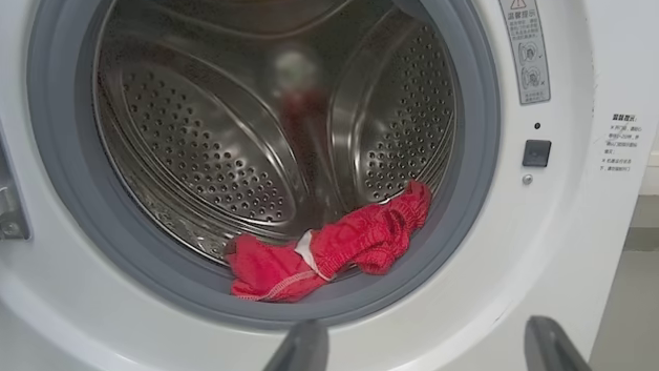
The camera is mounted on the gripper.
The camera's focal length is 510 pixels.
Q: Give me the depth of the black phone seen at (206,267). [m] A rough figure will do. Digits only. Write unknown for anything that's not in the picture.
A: unknown
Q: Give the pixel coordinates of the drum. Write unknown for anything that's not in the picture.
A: (205,125)
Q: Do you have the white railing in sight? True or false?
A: False.
